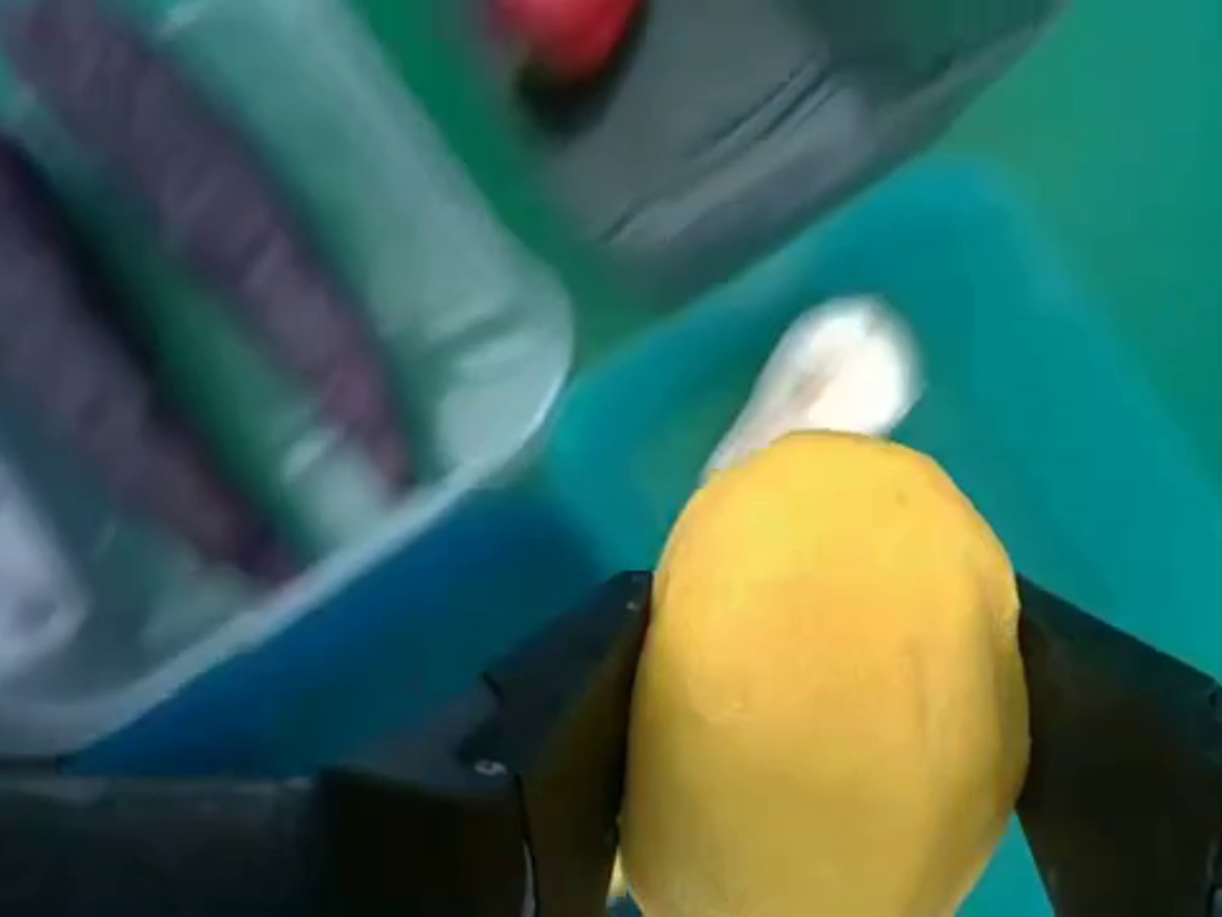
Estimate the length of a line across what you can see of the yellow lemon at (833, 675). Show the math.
True size ≈ 3.9 cm
Edges: (640, 675), (1022, 675)
Size in pixels = 1022 − 640 = 382 px
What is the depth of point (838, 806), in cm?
7.5
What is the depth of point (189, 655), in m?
0.24
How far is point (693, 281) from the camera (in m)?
0.26
